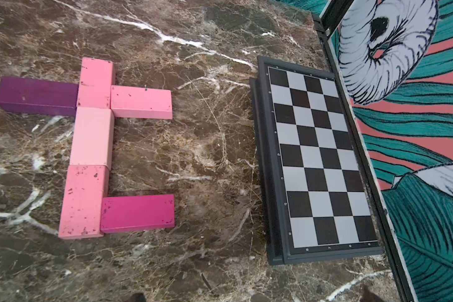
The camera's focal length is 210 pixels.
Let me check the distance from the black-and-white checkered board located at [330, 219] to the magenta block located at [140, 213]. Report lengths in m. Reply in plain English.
In the real scene, the black-and-white checkered board located at [330, 219] and the magenta block located at [140, 213] are separated by 0.197 meters, point to point.
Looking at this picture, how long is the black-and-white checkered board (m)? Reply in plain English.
The longest visible dimension of the black-and-white checkered board is 0.221 meters.
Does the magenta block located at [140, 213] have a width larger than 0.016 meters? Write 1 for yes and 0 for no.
1
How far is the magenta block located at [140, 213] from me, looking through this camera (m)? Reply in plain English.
The magenta block located at [140, 213] sits 0.197 meters from the camera.
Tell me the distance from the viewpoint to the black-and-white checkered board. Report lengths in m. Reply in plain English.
The camera sees the black-and-white checkered board at a depth of 0.236 meters.
